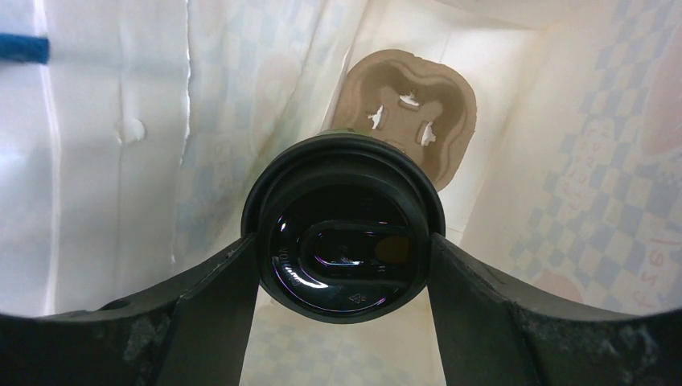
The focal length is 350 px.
<question>Check: point (x=273, y=287) nearer than 280 mm to camera?</question>
<answer>yes</answer>
<question>Check: point (x=396, y=282) nearer than 90 mm to camera?</question>
<answer>no</answer>
<question>Check: point (x=298, y=246) nearer than 70 mm to camera?</question>
<answer>no</answer>
<question>Check: point (x=310, y=280) nearer than 66 mm to camera?</question>
<answer>no</answer>
<question>Check: point (x=432, y=269) nearer than 100 mm to camera?</question>
<answer>no</answer>
